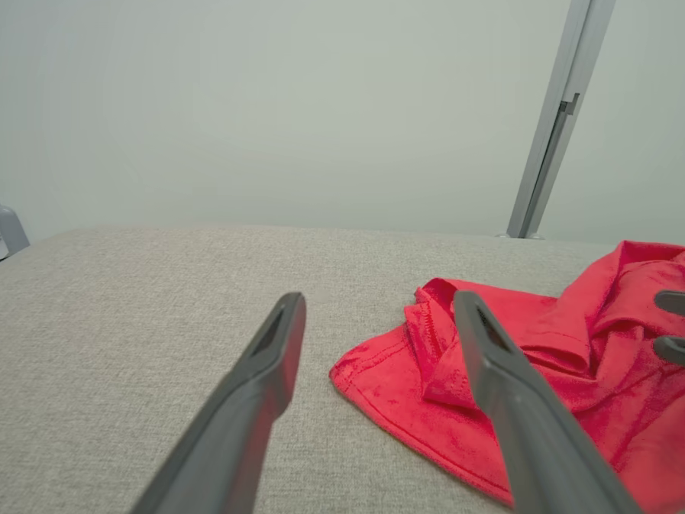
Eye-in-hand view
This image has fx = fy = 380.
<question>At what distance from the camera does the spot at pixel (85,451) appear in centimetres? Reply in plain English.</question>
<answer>Looks like 19.5cm.</answer>
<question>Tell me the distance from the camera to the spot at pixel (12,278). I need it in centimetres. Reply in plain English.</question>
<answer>34.2cm, roughly.</answer>
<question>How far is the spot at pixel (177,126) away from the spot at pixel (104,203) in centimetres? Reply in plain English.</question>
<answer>It comes to 21.9cm.</answer>
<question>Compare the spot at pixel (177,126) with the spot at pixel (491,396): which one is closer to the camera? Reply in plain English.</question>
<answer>The spot at pixel (491,396) is nearer the lens.</answer>
